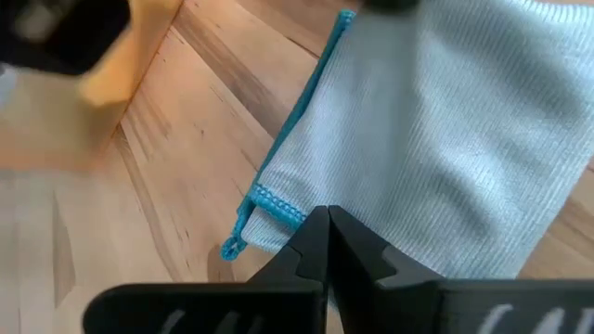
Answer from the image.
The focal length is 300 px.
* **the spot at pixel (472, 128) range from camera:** 0.099 m
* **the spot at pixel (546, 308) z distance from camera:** 0.036 m
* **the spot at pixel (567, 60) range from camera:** 0.087 m
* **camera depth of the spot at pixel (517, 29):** 0.092 m
